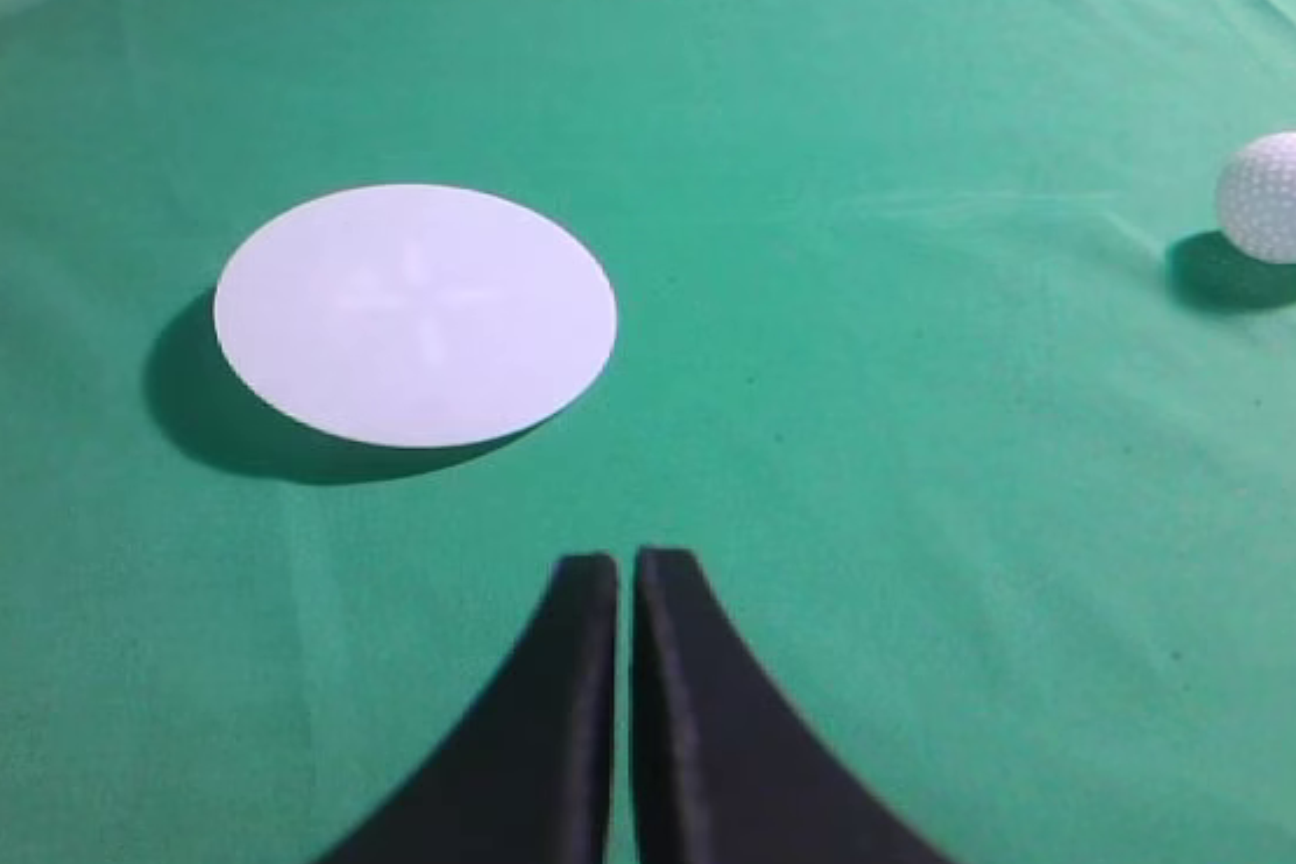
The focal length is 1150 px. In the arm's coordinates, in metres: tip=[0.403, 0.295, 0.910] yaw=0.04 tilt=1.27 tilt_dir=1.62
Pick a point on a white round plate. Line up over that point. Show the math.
White round plate: pixel (400, 316)
Spot straight below the gripper: below the image
Error right in the image ~ -0.069 m
Error up in the image ~ 0.198 m
Image right, in the arm's axes = (cos(yaw), sin(yaw)) = (cos(0.04), sin(0.04)) = (0.999, 0.040)
Image up, in the arm's axes = (-sin(yaw), cos(yaw)) = (-0.040, 0.999)
Move = error right * image right + error up * image up = -0.069 * (0.999, 0.040) + 0.198 * (-0.040, 0.999) = (-0.077, 0.195) m
Goal = tip + move = (0.403, 0.295) + (-0.077, 0.195) = (0.326, 0.490) m
Distance to move = sqrt((-0.077)**2 + 0.195**2) = 0.210 m
Lined up already (within 0.02 m)? 0.210 >= 0.02, so no
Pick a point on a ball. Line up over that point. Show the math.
Ball: pixel (1287, 194)
Spot straight below the gripper: below the image
Error right in the image ~ 0.196 m
Error up in the image ~ 0.225 m
Image right, in the arm's axes = (cos(yaw), sin(yaw)) = (cos(0.04), sin(0.04)) = (0.999, 0.040)
Image up, in the arm's axes = (-sin(yaw), cos(yaw)) = (-0.040, 0.999)
Move = error right * image right + error up * image up = 0.196 * (0.999, 0.040) + 0.225 * (-0.040, 0.999) = (0.187, 0.233) m
Goal = tip + move = (0.403, 0.295) + (0.187, 0.233) = (0.590, 0.528) m
Distance to move = sqrt(0.187**2 + 0.233**2) = 0.299 m
Lined up already (within 0.02 m)? 0.299 >= 0.02, so no
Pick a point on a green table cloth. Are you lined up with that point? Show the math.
Green table cloth: pixel (881, 129)
Spot straight below the gripper: below the image
Error right in the image ~ 0.095 m
Error up in the image ~ 0.317 m
Image right, in the arm's axes = (cos(yaw), sin(yaw)) = (cos(0.04), sin(0.04)) = (0.999, 0.040)
Image up, in the arm's axes = (-sin(yaw), cos(yaw)) = (-0.040, 0.999)
Move = error right * image right + error up * image up = 0.095 * (0.999, 0.040) + 0.317 * (-0.040, 0.999) = (0.082, 0.320) m
Goal = tip + move = (0.403, 0.295) + (0.082, 0.320) = (0.485, 0.615) m
Distance to move = sqrt(0.082**2 + 0.320**2) = 0.330 m
Lined up (within 0.02 m)? 0.330 >= 0.02, so no
